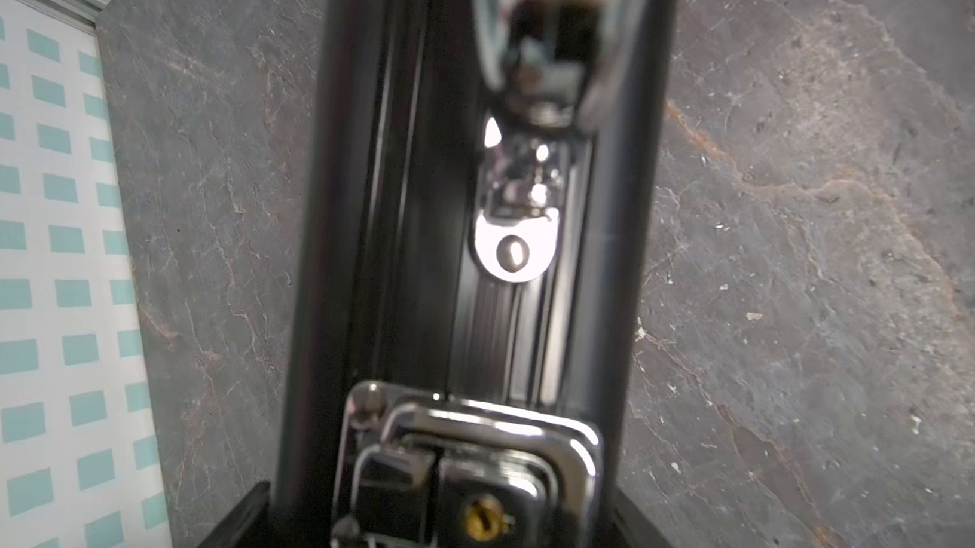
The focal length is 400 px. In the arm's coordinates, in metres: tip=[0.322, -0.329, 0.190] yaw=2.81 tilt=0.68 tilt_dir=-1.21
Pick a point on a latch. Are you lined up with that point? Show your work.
Latch: at (464, 487)
Spot straight below the gripper: (434, 503)
Gap right in the image: about 0.019 m
Gap up in the image: about 0.017 m
Image right, in the arm's axes = (cos(yaw), sin(yaw)) = (cos(2.81), sin(2.81)) = (-0.946, 0.326)
Image up, in the arm's axes = (-sin(yaw), cos(yaw)) = (-0.326, -0.946)
Move = gap right * image right + gap up * image up = 0.019 * (-0.946, 0.326) + 0.017 * (-0.326, -0.946) = (-0.024, -0.010) m
Target = tip + move = (0.322, -0.329) + (-0.024, -0.010) = (0.298, -0.339) m
Distance to move = sqrt((-0.024)^2 + (-0.010)^2) = 0.026 m
Lined up (within 0.02 m)? 0.026 >= 0.02, so no
